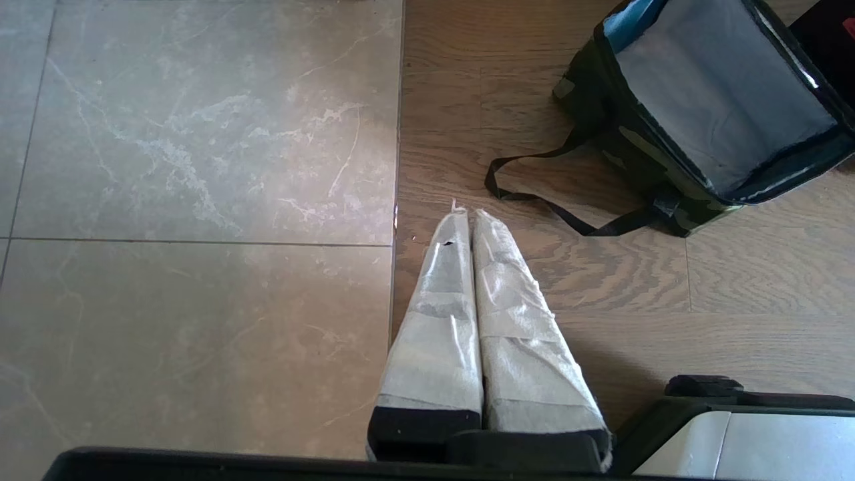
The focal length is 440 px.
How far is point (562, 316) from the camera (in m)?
0.634
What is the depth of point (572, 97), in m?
0.638
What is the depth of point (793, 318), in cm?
61.8
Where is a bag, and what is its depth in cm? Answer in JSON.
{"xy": [693, 91], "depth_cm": 67.1}
